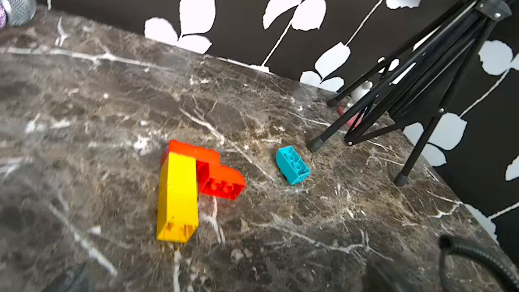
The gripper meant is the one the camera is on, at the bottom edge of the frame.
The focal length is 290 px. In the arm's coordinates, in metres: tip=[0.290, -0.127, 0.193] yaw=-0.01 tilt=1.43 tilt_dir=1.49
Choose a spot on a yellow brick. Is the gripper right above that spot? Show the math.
Yellow brick: pixel (179, 185)
Spot straight below the gripper: below the image
Offset right in the image ≈ 0.019 m
Offset up in the image ≈ 0.153 m
Image right, in the arm's axes = (cos(yaw), sin(yaw)) = (cos(-0.01), sin(-0.01)) = (1.000, -0.010)
Image up, in the arm's axes = (-sin(yaw), cos(yaw)) = (0.010, 1.000)
Move = offset right * image right + offset up * image up = 0.019 * (1.000, -0.010) + 0.153 * (0.010, 1.000) = (0.021, 0.153) m
Target = tip + move = (0.290, -0.127) + (0.021, 0.153) = (0.311, 0.026) m
Length of the move = sqrt(0.021^2 + 0.153^2) = 0.154 m
Lined up (within 0.02 m)? 0.154 >= 0.02, so no
